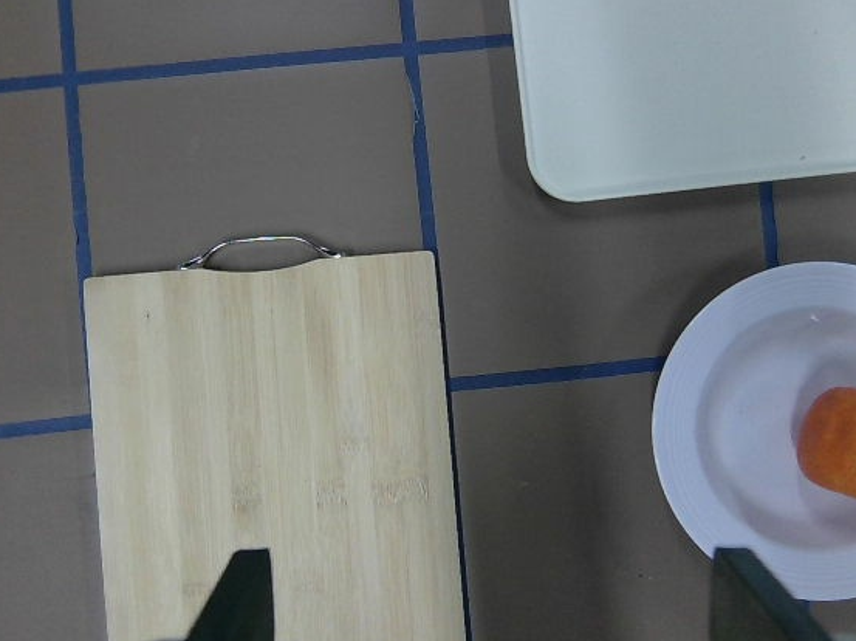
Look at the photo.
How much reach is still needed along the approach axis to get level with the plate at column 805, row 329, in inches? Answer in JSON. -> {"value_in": 13.1}
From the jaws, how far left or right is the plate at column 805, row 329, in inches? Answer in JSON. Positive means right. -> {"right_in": 9.5}
